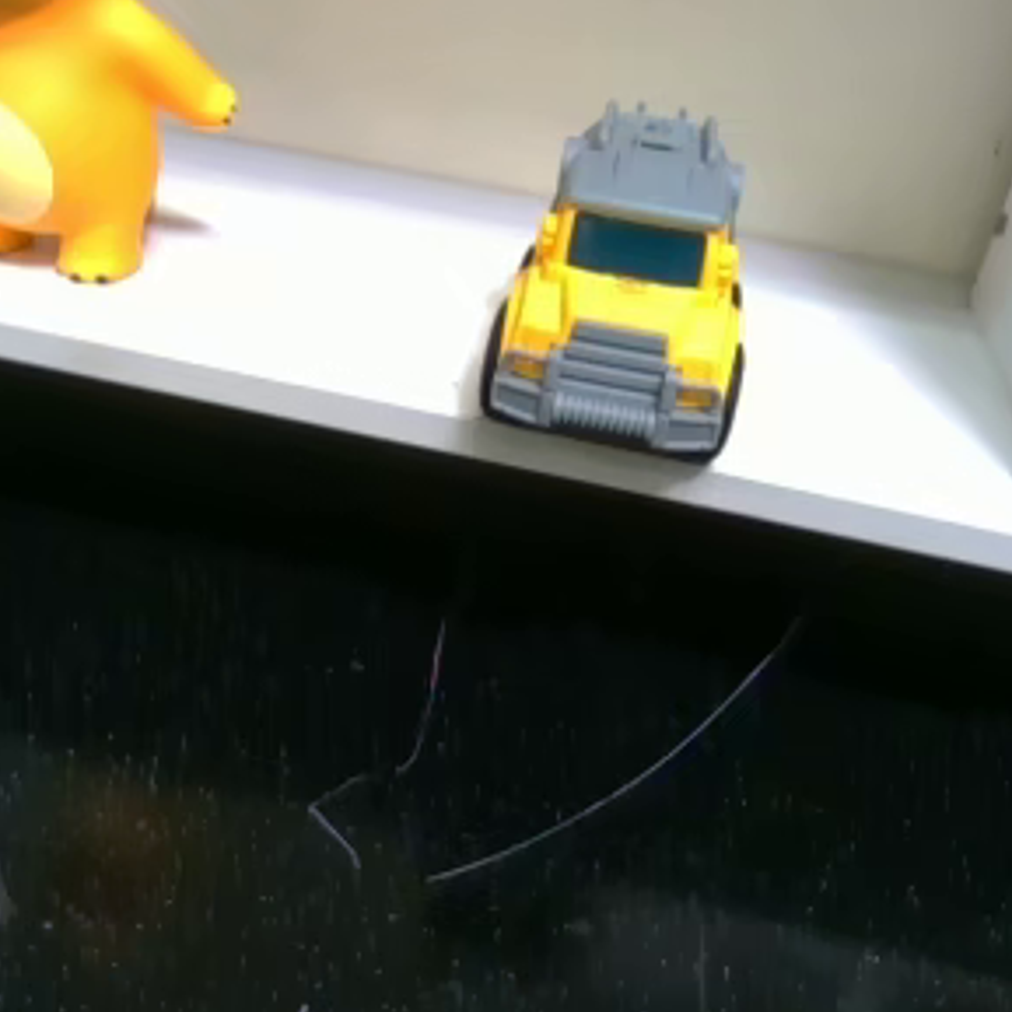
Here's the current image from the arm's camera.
Edge to edge, the yellow toy truck spans 5.2 cm.
